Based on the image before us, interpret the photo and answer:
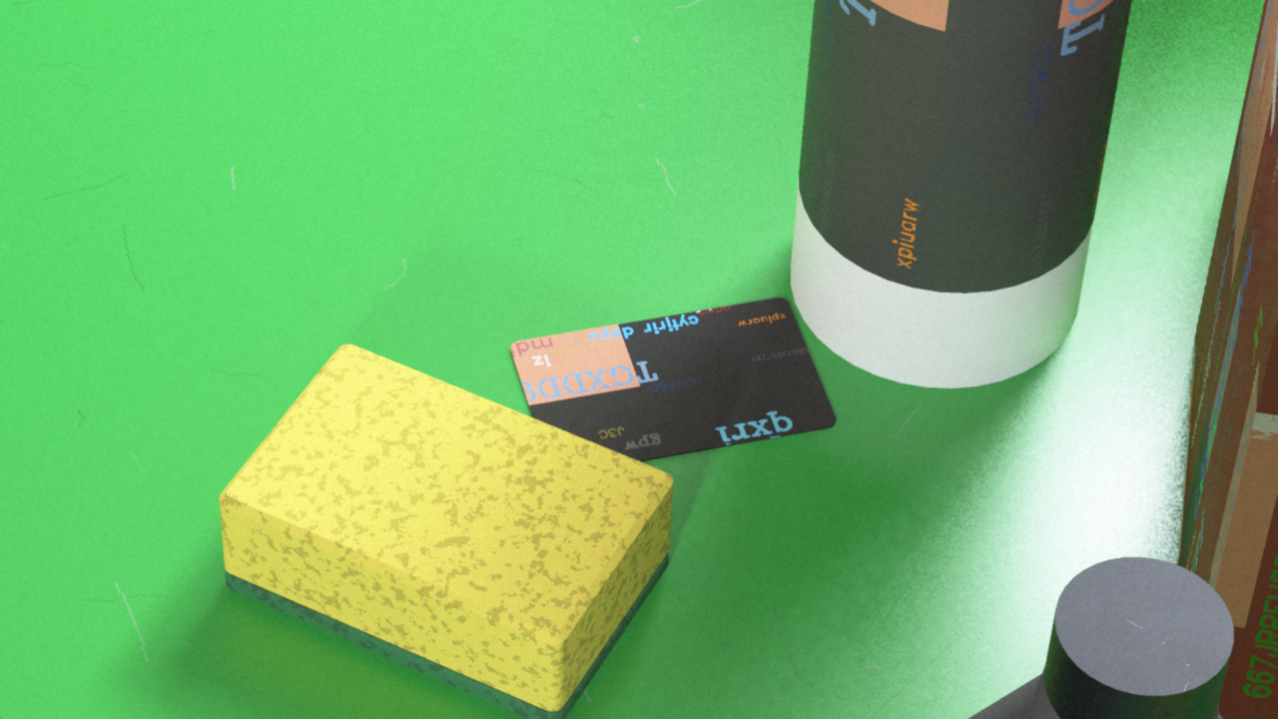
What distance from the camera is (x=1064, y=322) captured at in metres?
1.077

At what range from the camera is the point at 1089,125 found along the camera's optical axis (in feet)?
3.326

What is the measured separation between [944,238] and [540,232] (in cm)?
14.4

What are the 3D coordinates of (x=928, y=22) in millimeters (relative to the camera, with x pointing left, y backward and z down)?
(-77, -971, -90)

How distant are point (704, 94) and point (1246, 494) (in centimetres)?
34.7

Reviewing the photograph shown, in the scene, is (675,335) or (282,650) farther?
(675,335)

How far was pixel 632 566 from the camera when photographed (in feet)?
3.234

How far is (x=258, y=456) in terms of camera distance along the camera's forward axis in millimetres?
991

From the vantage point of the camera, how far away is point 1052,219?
1031 millimetres

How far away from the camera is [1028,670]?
3.274 ft

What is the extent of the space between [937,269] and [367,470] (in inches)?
6.86

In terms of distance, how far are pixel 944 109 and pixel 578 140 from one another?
0.589 feet

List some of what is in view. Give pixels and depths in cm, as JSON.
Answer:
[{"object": "sponge", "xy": [447, 532], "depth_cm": 97.5}]

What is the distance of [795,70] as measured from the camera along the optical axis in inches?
45.81

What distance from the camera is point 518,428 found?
39.43 inches

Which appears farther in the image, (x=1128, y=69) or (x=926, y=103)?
(x=1128, y=69)

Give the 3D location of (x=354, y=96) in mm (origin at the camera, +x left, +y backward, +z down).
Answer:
(90, -1148, -83)

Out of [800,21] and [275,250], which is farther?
[800,21]
